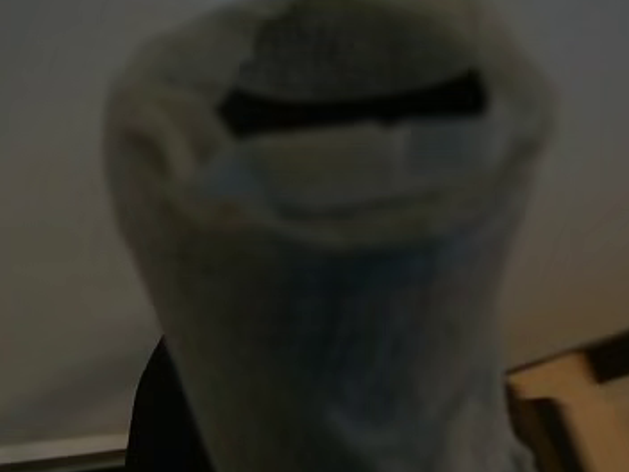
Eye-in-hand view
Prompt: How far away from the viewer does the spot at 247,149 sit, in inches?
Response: Approximately 2.3in.

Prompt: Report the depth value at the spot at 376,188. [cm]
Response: Roughly 6.2cm from the viewpoint.

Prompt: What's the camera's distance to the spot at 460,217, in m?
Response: Approximately 0.066m.

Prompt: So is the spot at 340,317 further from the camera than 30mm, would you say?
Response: Yes

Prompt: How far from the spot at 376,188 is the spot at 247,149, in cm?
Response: Around 1.1cm.

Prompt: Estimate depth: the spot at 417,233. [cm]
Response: The spot at 417,233 sits about 6.2cm away.

